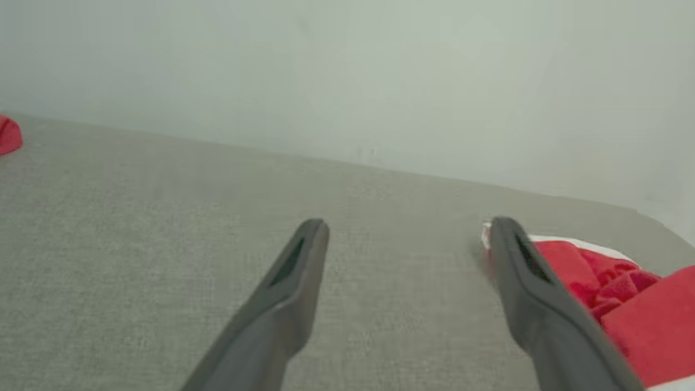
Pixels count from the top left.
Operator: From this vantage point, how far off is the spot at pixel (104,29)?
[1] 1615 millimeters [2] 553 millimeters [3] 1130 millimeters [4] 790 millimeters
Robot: 2
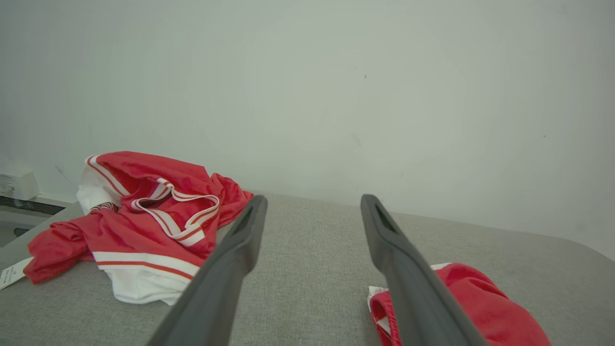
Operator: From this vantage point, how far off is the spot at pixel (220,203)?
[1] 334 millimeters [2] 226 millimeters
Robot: 1
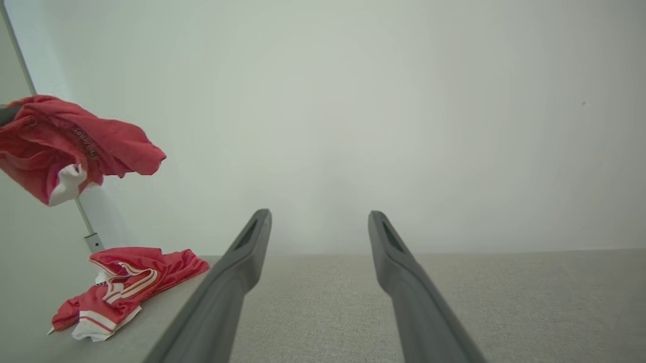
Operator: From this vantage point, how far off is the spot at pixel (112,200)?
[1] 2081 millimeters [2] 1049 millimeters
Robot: 2
